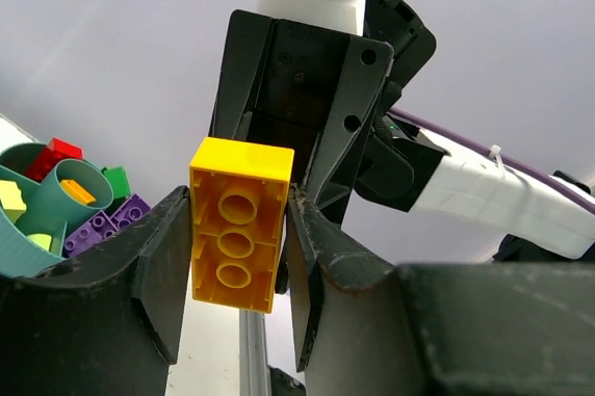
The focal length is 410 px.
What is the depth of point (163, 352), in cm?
6.6
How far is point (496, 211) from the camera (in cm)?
34.4
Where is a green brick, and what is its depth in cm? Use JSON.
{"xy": [114, 175], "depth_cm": 42.0}
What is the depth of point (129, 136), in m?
0.633
